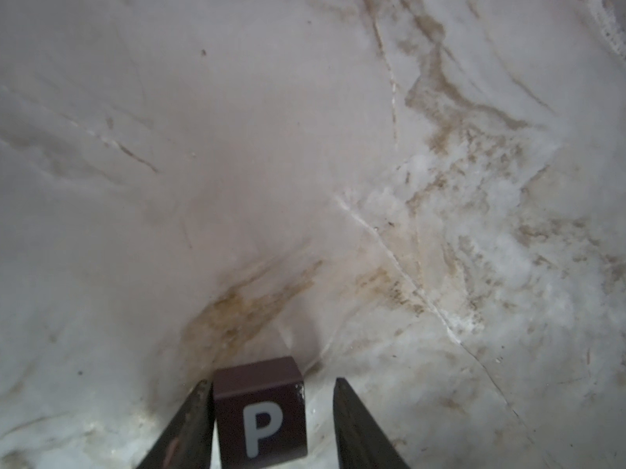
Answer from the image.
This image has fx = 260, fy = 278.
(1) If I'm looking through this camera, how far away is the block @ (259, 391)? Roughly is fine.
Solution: About 3 in.
